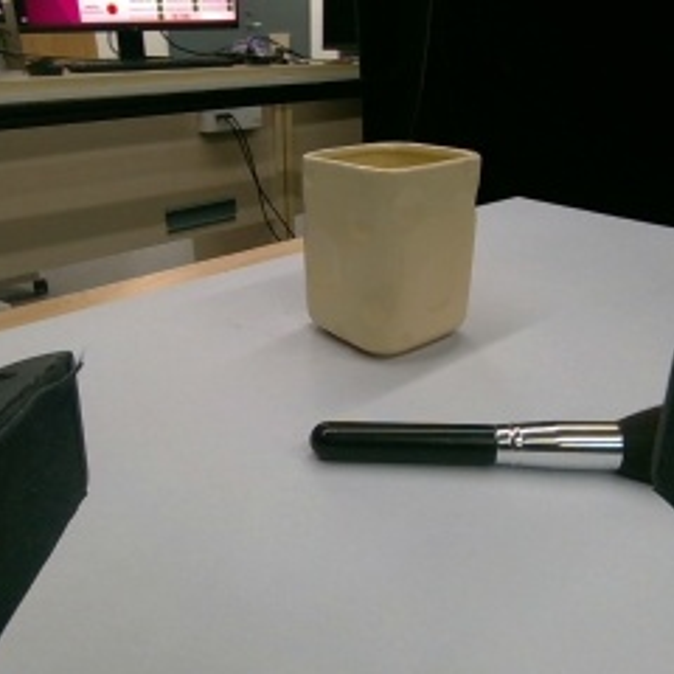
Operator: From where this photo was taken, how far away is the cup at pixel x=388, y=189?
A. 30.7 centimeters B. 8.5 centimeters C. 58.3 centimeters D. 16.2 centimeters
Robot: A
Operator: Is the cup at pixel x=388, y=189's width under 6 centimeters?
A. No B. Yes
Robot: A
